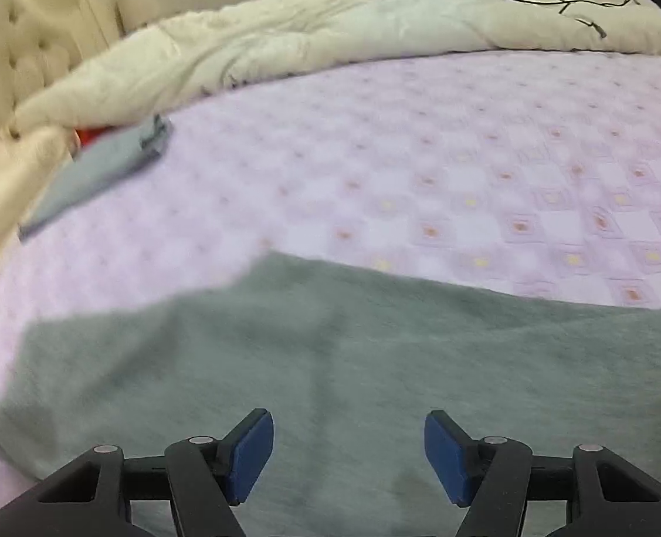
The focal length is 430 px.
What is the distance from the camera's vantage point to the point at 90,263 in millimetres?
513

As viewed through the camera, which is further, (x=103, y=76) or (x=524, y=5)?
(x=103, y=76)

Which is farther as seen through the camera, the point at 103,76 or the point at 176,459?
the point at 103,76

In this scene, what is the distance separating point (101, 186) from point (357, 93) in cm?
44.5

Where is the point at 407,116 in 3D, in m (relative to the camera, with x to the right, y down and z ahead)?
(0.100, -0.205, 0.569)

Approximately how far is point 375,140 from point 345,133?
0.053m

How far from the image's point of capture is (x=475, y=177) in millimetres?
434

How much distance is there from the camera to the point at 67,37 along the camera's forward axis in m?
1.257

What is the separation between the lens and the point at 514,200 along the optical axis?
1.291 feet

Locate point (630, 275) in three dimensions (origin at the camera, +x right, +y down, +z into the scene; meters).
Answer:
(0.236, -0.003, 0.297)

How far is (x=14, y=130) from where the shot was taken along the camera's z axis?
0.914 metres

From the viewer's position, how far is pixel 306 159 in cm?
54.5

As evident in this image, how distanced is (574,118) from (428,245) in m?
0.304

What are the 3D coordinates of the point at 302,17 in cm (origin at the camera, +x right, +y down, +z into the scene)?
(-7.0, -59.4, 93.0)

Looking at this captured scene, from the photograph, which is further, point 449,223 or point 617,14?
point 617,14

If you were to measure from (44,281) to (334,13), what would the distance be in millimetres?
784

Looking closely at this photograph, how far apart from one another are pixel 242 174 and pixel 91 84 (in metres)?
0.659

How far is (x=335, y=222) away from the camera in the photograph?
43.0cm

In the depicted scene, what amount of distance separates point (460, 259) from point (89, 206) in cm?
58.5

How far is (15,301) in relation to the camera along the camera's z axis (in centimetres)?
51.9

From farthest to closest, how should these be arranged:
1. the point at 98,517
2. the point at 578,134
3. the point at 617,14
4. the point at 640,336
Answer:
the point at 617,14
the point at 578,134
the point at 640,336
the point at 98,517

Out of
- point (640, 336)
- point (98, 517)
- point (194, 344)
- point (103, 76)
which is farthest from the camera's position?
point (103, 76)

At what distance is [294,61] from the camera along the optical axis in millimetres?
817
